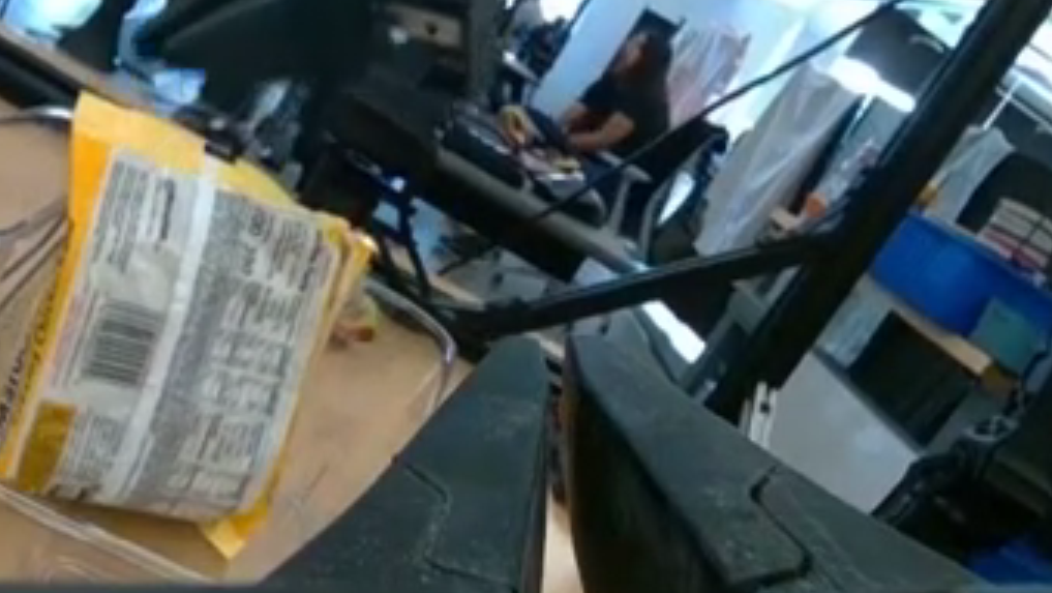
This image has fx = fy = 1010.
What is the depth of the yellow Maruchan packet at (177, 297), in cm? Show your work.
True size ≈ 13.6 cm
Edge pixels: (93, 505), (232, 163)
Apparent size = √((232 − 93)² + (505 − 163)²) = 369 px
Depth = focal length × true size ÷ apparent size = 1010 × 13.6 ÷ 369 = 37.2 cm
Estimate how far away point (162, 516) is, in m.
0.389
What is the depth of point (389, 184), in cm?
79.9
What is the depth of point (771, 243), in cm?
83.1
